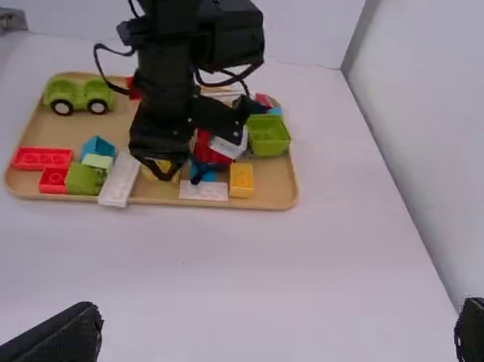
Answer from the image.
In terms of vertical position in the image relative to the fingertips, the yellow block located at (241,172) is further up.
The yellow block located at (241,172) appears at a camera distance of 0.531 metres.
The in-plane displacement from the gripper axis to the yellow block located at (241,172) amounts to 0.056 metres to the left and 0.144 metres down.
